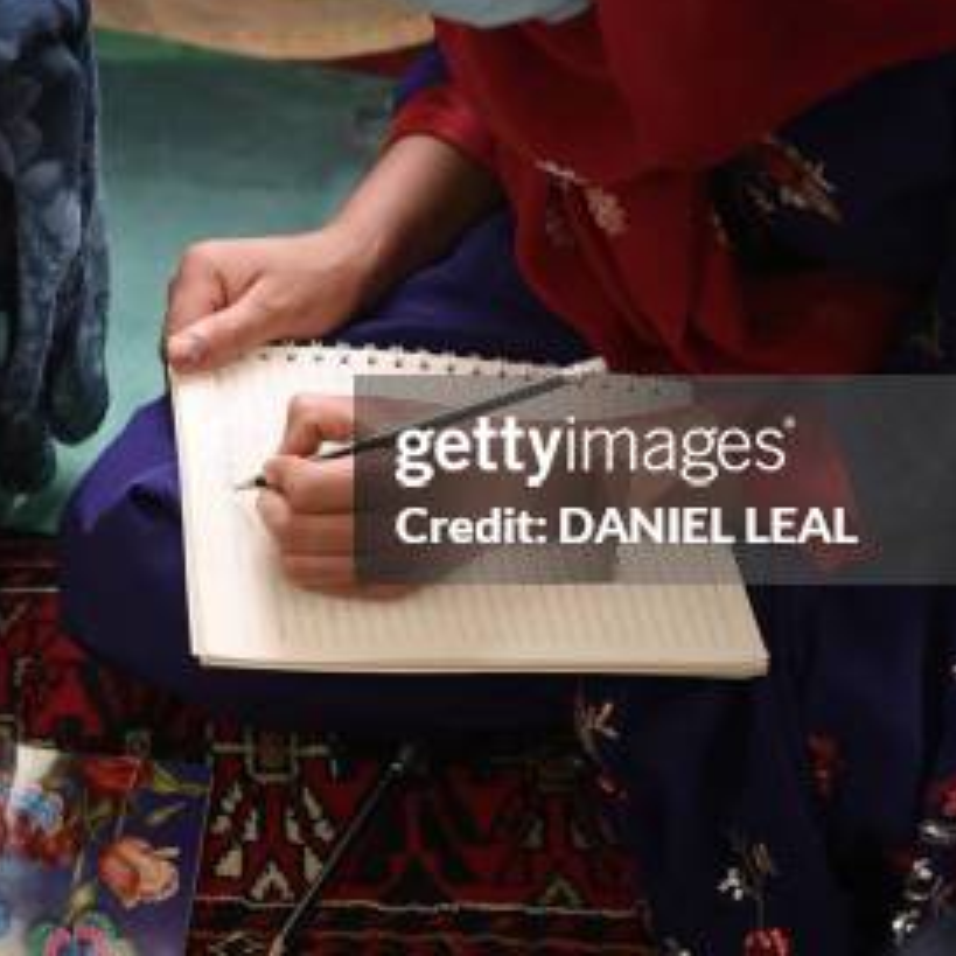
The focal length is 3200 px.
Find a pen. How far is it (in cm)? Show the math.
Position in the image: (442, 418)
Opposite edges: (236, 488), (593, 369)
Size in pixels = √((593 − 236)² + (488 − 369)²) = 376 px
Physical size ≈ 13.6 cm
Depth = focal length × physical size / size in pixels = 3200 × 13.6 / 376 = 115.7 cm
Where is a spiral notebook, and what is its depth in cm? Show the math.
Position in the image: (439, 611)
Opposite edges: (187, 485), (768, 660)
Size in pixels = √((768 − 187)² + (660 − 485)²) = 607 px
Physical size ≈ 21.3 cm
Depth = focal length × physical size / size in pixels = 3200 × 21.3 / 607 = 112.3 cm
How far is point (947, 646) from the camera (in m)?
1.114
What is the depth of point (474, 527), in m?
1.138
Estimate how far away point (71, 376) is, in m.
1.256
